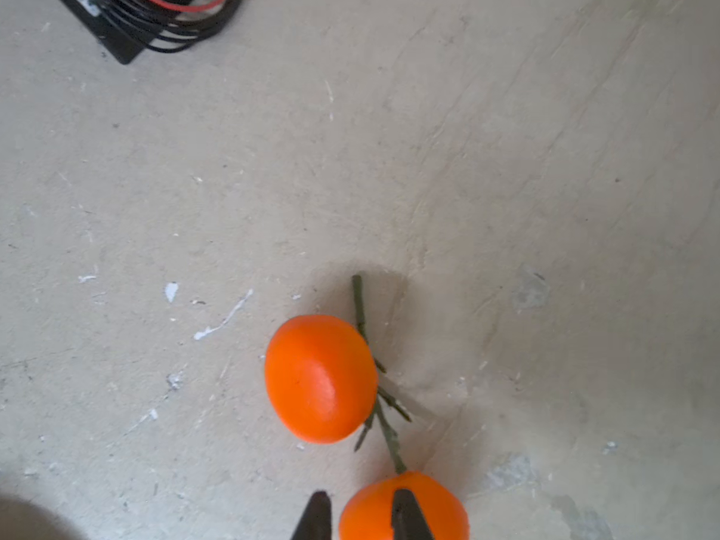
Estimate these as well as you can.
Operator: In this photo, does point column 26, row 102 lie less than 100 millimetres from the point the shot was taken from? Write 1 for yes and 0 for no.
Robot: 0
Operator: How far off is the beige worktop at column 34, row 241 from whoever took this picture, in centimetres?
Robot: 17.4 centimetres
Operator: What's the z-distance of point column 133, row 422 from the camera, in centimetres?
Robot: 16.3 centimetres
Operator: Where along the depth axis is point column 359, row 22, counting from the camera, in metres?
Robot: 0.188 metres
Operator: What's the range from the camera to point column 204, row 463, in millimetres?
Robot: 161 millimetres
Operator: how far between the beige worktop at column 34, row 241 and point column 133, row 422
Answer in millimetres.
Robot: 85 millimetres
